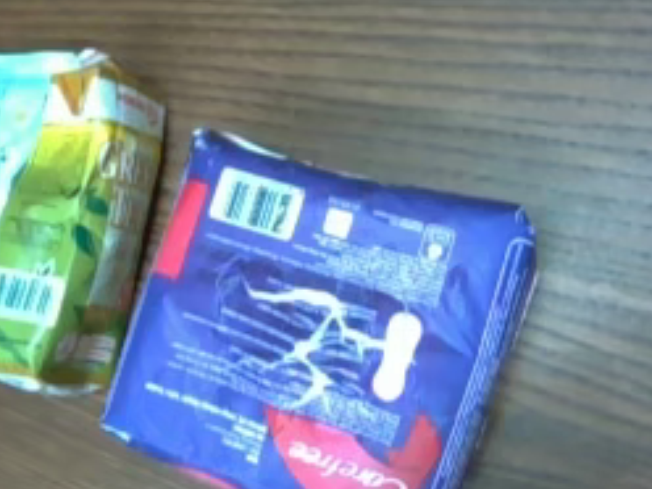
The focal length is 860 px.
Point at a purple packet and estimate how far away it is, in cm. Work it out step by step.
Pixel: (335, 293)
Opposite edges: (147, 278), (490, 391)
Size in the image = √((490 − 147)² + (391 − 278)²) = 361 px
Real size ≈ 12.6 cm
Distance = focal length × real size ÷ size in the image = 860 × 12.6 ÷ 361 = 30.0 cm
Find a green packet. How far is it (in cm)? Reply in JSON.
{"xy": [14, 248], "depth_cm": 34.6}
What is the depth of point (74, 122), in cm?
35.2
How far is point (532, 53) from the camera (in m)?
0.330
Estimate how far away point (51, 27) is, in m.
0.413
